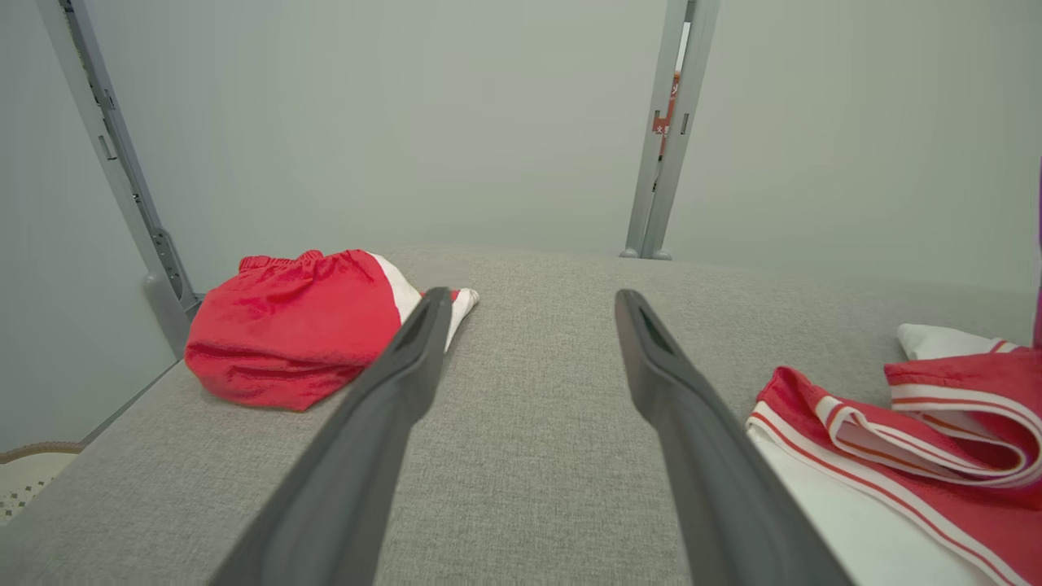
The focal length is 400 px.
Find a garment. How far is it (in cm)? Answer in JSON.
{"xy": [298, 322], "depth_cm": 28.2}
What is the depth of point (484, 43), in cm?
63.2
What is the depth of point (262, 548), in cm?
4.9
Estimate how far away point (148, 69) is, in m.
0.66
